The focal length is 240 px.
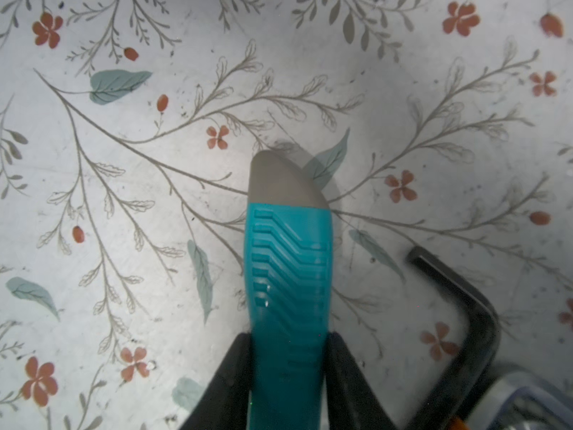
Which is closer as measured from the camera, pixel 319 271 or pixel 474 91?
pixel 319 271

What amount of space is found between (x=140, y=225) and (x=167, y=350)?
0.055 m

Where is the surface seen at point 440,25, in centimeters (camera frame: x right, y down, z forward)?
(7.2, -8.3, 11.0)

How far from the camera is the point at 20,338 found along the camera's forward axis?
11.6cm

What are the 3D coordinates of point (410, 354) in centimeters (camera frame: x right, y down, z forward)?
(5.2, 5.4, 10.1)

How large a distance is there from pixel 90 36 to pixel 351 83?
0.136 meters

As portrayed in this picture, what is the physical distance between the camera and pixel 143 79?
120 millimetres

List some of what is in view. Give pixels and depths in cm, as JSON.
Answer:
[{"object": "floral table", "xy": [107, 223], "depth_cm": 11.7}, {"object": "black hex key", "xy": [485, 335], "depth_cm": 9.7}]

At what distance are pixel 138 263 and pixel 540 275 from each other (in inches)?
6.91

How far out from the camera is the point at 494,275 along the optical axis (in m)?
0.100

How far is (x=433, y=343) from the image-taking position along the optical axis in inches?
3.96

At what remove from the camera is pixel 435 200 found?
105 mm

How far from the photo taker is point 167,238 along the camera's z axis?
11.4cm

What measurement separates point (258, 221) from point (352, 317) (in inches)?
2.25

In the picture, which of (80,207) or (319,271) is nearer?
(319,271)

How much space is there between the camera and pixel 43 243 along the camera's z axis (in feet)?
0.389

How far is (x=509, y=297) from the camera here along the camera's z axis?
0.099 m
